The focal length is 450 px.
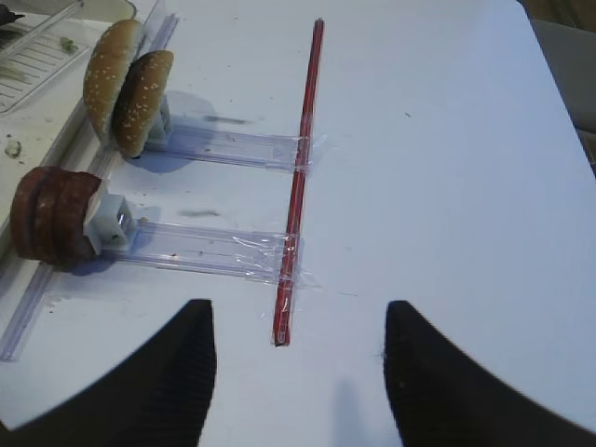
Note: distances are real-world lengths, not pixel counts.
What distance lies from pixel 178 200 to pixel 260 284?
0.095m

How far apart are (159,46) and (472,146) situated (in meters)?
0.317

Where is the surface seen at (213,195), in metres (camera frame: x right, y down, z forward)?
(-0.067, -0.011, 0.349)

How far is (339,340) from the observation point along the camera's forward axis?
0.938 feet

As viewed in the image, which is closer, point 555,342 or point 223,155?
point 555,342

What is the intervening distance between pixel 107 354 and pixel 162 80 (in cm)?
18.2

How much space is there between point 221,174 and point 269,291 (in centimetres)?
11.0

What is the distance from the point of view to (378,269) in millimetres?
317

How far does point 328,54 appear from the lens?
47.4cm

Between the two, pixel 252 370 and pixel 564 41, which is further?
pixel 564 41

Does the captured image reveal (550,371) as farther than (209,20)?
No

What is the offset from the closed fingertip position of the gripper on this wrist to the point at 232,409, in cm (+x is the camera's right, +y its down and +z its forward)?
(-3.8, 8.0, 13.8)

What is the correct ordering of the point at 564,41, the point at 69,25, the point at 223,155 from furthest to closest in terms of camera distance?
the point at 564,41
the point at 69,25
the point at 223,155

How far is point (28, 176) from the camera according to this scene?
0.270 m

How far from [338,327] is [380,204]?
107 millimetres

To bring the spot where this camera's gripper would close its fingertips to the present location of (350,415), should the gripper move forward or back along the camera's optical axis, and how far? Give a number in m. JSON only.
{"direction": "forward", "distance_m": 0.141}

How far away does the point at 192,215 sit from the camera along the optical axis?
337mm

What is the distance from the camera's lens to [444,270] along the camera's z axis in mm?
320

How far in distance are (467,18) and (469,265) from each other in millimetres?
348

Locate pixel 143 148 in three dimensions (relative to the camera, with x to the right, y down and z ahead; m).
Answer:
(-0.127, -0.049, 0.368)

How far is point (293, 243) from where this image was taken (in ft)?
1.061

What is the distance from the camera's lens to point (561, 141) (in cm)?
41.1

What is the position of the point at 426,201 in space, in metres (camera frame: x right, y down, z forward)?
(0.098, -0.006, 0.357)

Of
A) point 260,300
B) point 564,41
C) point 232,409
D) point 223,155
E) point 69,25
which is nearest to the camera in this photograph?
point 232,409

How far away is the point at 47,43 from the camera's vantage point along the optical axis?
1.442ft

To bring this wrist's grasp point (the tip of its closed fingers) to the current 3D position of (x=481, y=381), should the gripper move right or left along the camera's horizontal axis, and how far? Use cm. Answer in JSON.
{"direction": "right", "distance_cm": 3.2}

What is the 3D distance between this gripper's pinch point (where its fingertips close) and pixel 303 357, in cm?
17.0
